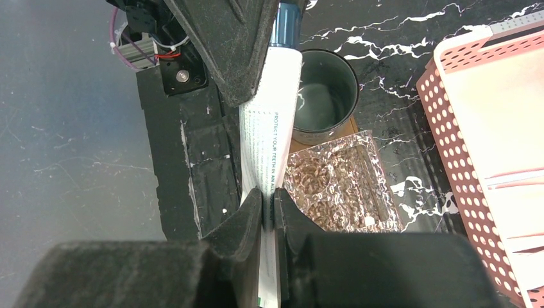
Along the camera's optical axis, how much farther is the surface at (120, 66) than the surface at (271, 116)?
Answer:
Around 314mm, I think.
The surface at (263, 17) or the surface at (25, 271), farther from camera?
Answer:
The surface at (25, 271) is further away.
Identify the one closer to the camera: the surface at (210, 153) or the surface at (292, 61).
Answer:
That's the surface at (292, 61).
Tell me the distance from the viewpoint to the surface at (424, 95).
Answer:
356mm from the camera.
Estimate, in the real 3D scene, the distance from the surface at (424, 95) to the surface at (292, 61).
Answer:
293mm
